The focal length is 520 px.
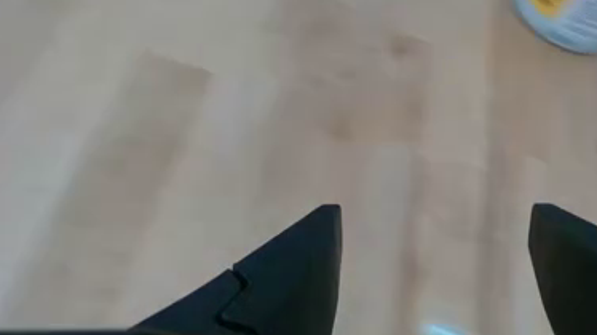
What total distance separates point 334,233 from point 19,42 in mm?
302

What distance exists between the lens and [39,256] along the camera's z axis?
28.0 cm

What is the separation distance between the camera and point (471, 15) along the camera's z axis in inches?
15.45

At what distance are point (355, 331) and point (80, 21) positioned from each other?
0.822 ft

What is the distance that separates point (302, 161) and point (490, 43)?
184 millimetres

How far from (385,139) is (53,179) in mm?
189

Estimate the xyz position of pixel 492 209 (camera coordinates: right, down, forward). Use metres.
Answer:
(0.125, 0.028, 0.321)

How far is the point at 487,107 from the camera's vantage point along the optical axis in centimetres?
35.5

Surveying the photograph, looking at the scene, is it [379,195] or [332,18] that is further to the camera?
[332,18]

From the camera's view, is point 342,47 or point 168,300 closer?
point 168,300

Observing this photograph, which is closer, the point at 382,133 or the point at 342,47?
the point at 382,133

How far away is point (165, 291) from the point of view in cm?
28.0

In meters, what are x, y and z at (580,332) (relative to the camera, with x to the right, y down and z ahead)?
(0.046, 0.027, 0.080)

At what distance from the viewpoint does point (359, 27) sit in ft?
1.215

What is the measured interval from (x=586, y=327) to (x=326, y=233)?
1.78 inches

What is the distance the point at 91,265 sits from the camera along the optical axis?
281mm

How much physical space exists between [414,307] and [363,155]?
0.317 feet

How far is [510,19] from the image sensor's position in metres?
0.396

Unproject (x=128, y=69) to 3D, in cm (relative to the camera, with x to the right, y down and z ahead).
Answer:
(-10.1, -6.0, 33.1)

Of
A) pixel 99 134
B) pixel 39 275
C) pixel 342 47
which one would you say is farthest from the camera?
pixel 342 47

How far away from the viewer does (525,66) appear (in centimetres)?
37.7

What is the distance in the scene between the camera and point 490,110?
354mm

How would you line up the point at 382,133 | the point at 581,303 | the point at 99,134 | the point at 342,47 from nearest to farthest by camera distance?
the point at 581,303, the point at 99,134, the point at 382,133, the point at 342,47
